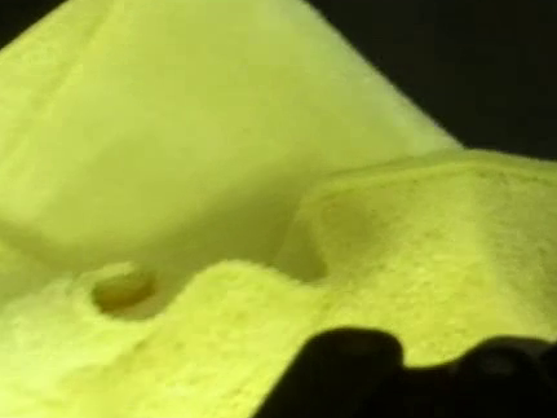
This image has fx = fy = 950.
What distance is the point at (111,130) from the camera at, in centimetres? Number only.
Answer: 29
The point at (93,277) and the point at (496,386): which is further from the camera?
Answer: point at (93,277)
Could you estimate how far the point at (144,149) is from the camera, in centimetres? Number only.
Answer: 29
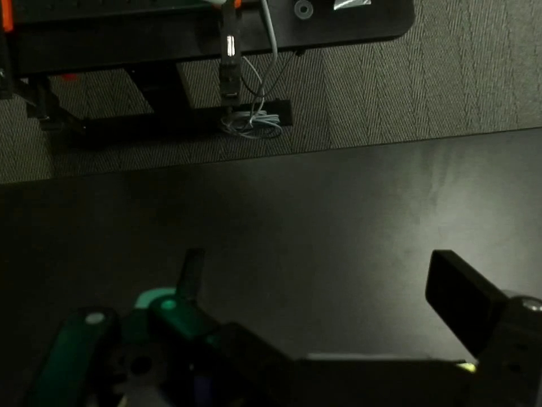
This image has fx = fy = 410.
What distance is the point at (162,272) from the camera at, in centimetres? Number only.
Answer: 48
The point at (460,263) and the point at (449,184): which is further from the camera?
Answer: point at (449,184)
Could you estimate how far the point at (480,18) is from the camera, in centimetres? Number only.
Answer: 126
